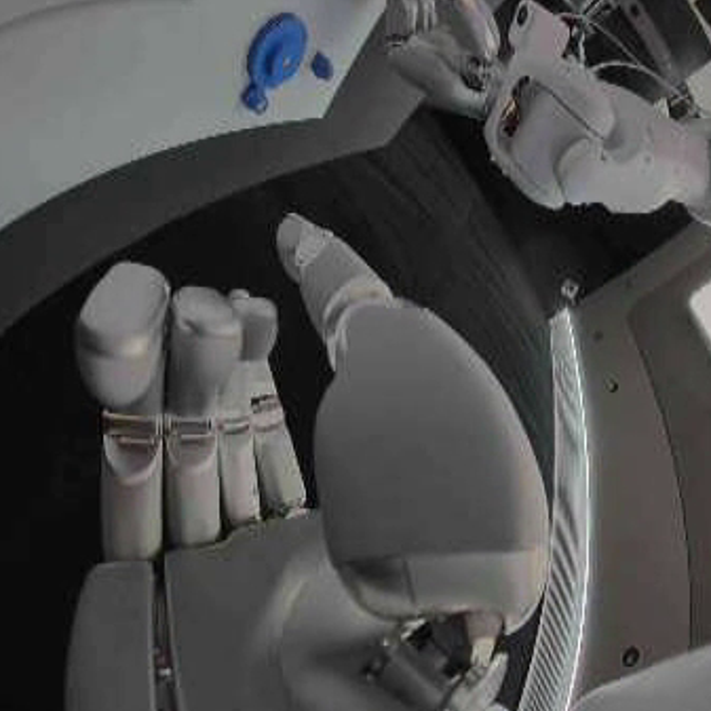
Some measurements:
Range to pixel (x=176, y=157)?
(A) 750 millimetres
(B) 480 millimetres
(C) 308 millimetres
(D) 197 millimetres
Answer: (D)
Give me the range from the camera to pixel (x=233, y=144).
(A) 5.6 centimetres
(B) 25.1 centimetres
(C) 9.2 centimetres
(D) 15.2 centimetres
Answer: (B)
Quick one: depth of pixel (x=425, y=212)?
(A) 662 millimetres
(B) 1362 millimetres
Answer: (B)
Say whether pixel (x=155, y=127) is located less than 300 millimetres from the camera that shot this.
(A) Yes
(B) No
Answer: (A)
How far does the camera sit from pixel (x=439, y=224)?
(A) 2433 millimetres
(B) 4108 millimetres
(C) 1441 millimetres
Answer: (C)
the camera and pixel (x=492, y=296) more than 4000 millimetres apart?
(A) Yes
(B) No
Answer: (B)
